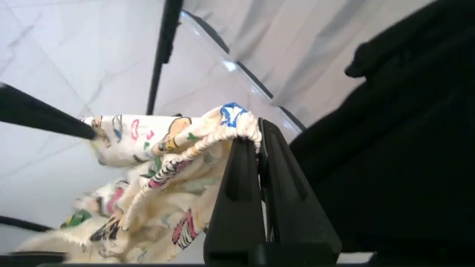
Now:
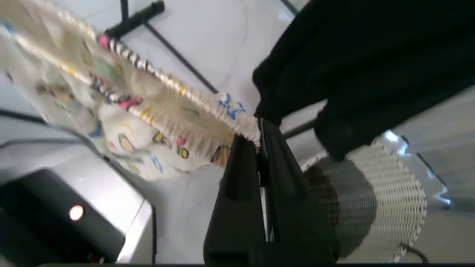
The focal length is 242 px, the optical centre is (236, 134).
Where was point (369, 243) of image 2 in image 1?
out of view
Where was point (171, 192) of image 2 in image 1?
out of view
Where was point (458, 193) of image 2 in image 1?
out of view
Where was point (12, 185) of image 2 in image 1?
out of view
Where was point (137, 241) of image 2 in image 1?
out of view
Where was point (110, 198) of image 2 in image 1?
out of view
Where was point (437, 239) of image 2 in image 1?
out of view
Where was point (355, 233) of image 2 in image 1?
out of view
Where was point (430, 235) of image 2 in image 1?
out of view
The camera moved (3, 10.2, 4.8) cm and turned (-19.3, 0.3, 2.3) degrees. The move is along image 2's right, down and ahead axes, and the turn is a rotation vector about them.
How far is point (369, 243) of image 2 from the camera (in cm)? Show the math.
Same point in image 1: out of view, so can't triangulate
Estimated depth ≈ 71.0 cm
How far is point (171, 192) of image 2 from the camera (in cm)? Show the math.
Same point in image 1: out of view, so can't triangulate
Estimated depth ≈ 86.9 cm
